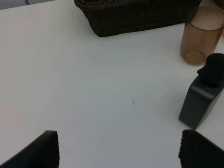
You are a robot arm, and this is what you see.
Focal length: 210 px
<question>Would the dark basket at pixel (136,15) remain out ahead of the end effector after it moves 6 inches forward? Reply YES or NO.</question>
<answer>YES.</answer>
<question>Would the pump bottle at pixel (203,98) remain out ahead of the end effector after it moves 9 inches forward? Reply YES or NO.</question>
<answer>NO.</answer>
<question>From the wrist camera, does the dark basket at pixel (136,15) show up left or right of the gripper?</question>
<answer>Right.</answer>
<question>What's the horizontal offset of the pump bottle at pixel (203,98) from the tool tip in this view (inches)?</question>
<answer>Right 4.5 inches.</answer>
